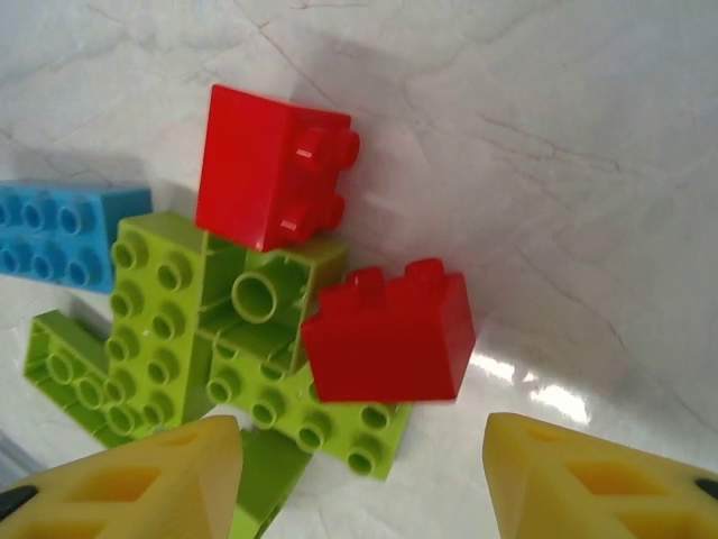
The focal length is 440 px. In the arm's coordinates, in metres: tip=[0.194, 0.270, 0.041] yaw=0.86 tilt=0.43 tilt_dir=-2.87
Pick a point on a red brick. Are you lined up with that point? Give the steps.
Red brick: at (387, 338)
Going straight down, the gripper lands at: (404, 368)
Error right in the image ~ 0.004 m
Error up in the image ~ 0.021 m
Image right, in the arm's axes = (cos(yaw), sin(yaw)) = (cos(0.86), sin(0.86)) = (0.652, 0.758)
Image up, in the arm's axes = (-sin(yaw), cos(yaw)) = (-0.758, 0.652)
Move = error right * image right + error up * image up = 0.004 * (0.652, 0.758) + 0.021 * (-0.758, 0.652) = (-0.013, 0.017) m
Target = tip + move = (0.194, 0.270) + (-0.013, 0.017) = (0.181, 0.287) m
Distance to move = sqrt((-0.013)**2 + 0.017**2) = 0.021 m
Lined up (within 0.02 m)? 0.021 >= 0.02, so no
